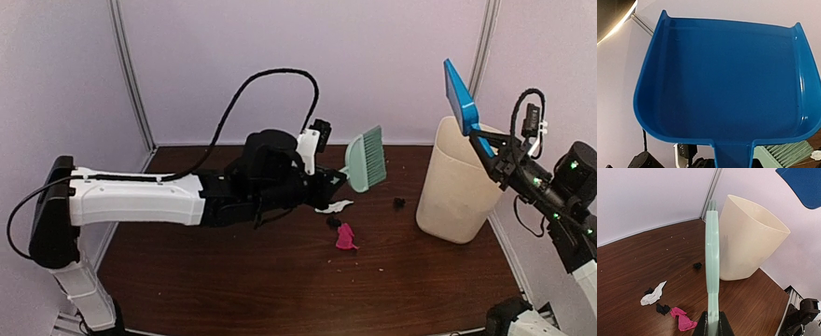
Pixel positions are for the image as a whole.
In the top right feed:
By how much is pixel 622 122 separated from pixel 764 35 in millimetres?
892

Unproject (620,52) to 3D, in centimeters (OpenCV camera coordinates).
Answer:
(-51.0, -16.7, 94.7)

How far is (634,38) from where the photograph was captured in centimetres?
101.1

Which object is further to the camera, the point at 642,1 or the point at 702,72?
the point at 642,1

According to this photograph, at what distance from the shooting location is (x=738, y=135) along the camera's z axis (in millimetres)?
114

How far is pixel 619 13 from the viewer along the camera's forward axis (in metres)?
2.41

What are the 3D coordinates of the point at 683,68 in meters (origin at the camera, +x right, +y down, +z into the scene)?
(-0.019, -0.011, 0.133)

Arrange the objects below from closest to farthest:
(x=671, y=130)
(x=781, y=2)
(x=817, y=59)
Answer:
(x=671, y=130)
(x=781, y=2)
(x=817, y=59)

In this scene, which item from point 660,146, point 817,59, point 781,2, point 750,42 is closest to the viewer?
point 750,42

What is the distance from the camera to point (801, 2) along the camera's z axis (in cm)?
48.8

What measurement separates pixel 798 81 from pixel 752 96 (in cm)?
3.9

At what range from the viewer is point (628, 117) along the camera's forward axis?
87.2 cm

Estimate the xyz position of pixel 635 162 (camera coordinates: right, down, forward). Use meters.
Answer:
(-0.157, 0.165, 0.341)

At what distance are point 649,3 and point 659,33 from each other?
0.92 meters

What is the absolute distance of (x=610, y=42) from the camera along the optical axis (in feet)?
3.06

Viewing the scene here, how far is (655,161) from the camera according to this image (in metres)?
0.35

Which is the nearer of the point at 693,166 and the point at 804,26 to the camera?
the point at 693,166

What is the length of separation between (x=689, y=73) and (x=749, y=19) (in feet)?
1.96

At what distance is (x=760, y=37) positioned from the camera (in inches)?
5.63

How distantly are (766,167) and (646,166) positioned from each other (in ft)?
0.75

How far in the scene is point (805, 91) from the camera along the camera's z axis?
0.12 m

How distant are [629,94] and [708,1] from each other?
0.61 metres
